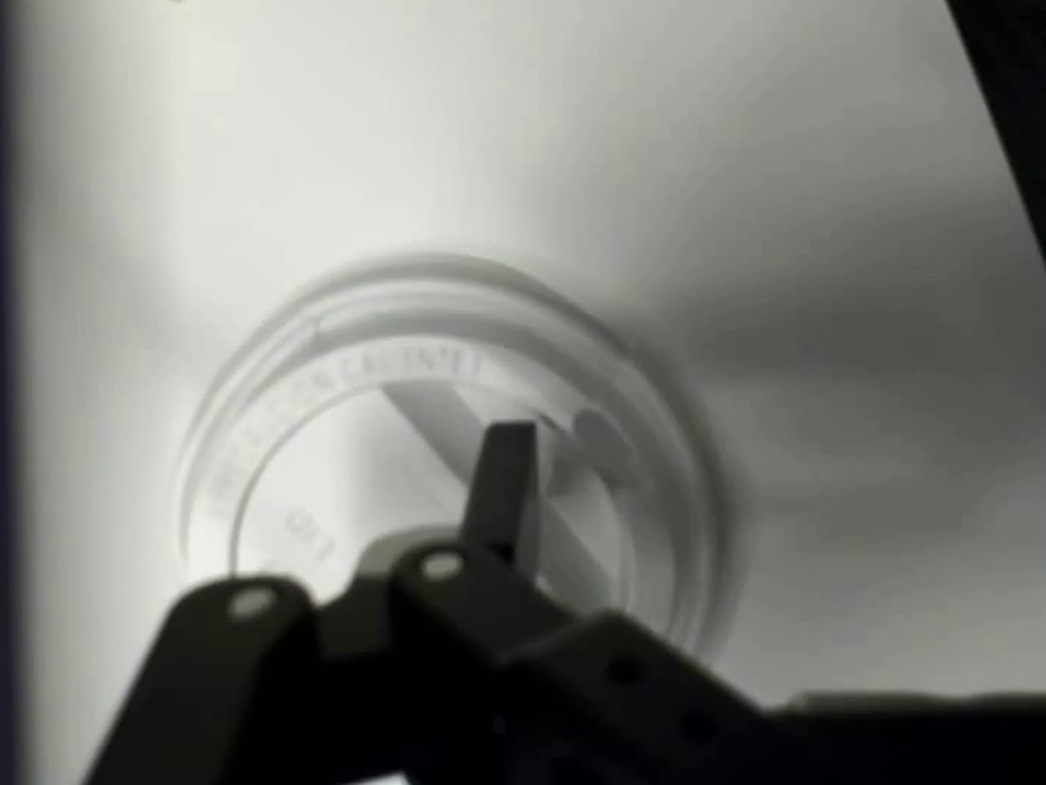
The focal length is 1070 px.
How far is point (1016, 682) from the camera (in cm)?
18.8
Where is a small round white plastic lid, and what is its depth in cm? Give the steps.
Location: (425, 349)
Edges: (204, 404), (712, 472)
Span in the image = √((712 - 204)² + (472 - 404)²) = 513 px
Actual span ≈ 8.5 cm
Depth = focal length × actual span / span in the image = 1070 × 8.5 / 513 = 17.7 cm
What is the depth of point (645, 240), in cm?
17.6
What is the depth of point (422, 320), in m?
0.17
